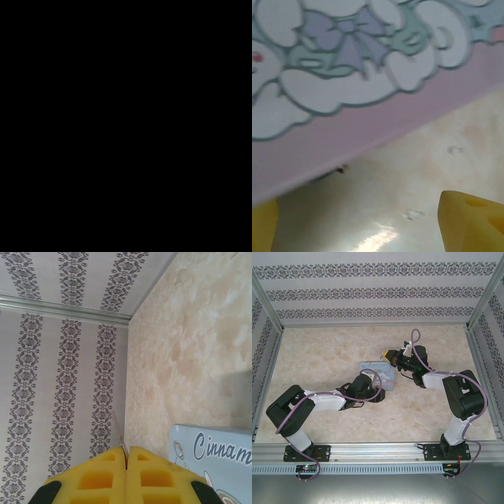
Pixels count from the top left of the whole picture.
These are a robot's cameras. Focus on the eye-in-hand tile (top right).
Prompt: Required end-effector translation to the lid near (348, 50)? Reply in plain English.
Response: From the current fingertip position, the lid near (348, 50) is reached by moving 0.3 centimetres left, 5.9 centimetres up and 1.3 centimetres back.

